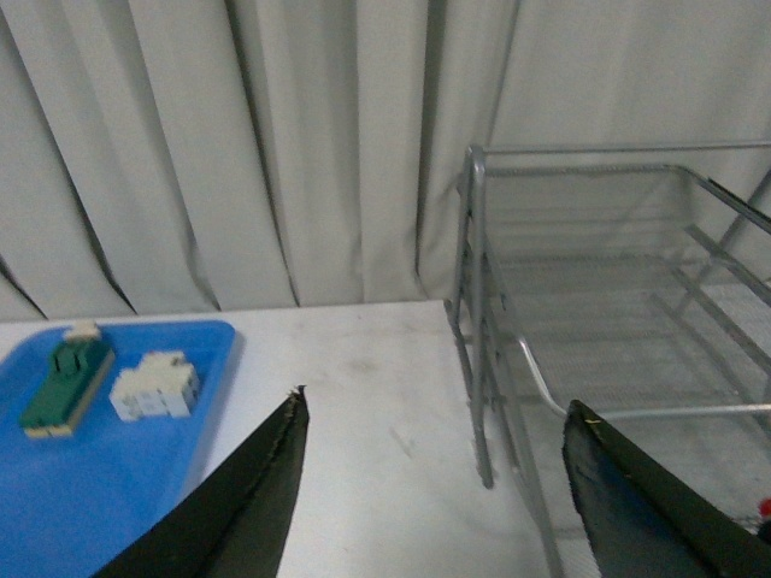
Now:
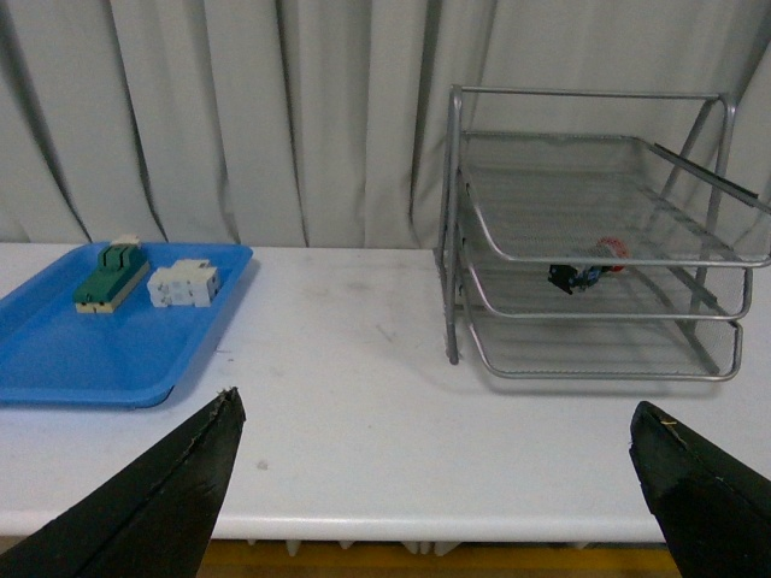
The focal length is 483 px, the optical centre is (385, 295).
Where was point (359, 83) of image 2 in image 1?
[346, 126]
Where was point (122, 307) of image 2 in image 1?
[83, 425]
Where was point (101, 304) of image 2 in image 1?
[56, 426]
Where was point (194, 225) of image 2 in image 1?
[163, 296]
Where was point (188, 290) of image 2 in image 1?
[160, 400]
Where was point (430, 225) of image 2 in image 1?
[440, 276]
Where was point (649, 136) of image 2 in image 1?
[701, 165]
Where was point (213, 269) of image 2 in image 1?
[189, 367]
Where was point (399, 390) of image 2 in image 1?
[427, 539]
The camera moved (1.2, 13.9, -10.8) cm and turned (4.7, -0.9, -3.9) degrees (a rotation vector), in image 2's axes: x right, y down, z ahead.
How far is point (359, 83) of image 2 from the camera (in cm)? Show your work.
Match in image 1: (346, 126)
Lens distortion: small
With the camera's turn undone = (346, 126) rotated by (-4.7, 0.9, 3.9) degrees = (364, 168)
Shift in y = 168 − 83 = 85 px
Pixels from centre = 168 − 295 = -127 px
Depth = (focal length × move down − pixels from centre × move ahead) / shift = (483 × 13.9 − (-127) × (-10.8)) / 85 = (6713.7 − 1371.6) / 85 = 5342.1 / 85 = 62.8 cm
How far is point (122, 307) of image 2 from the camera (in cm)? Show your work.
Match in image 1: (83, 425)
Lens distortion: small
With the camera's turn undone = (83, 425) rotated by (-4.7, 0.9, 3.9) degrees = (77, 446)
Shift in y = 446 − 307 = 139 px
Pixels from centre = 446 − 295 = 151 px
Depth = (focal length × move down − pixels from centre × move ahead) / shift = (483 × 13.9 − 151 × (-10.8)) / 139 = (6713.7 − (-1630.8)) / 139 = 8344.5 / 139 = 60.0 cm
